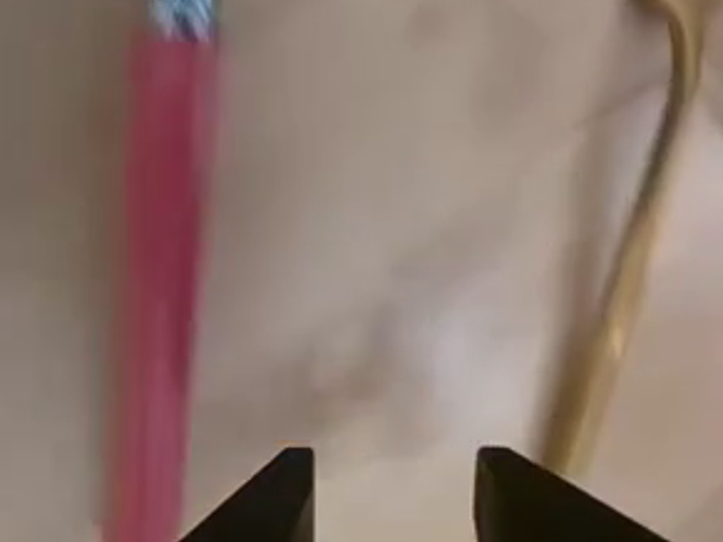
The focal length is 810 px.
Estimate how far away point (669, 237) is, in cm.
17.4
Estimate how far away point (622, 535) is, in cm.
7.8
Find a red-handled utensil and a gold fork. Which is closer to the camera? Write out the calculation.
Red-handled utensil: at (165, 257), depth ≈ 12.0 cm
Gold fork: at (654, 185), depth ≈ 16.2 cm
Comparison: 12.0 < 16.2
Closer: red-handled utensil
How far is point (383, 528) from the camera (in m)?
0.182
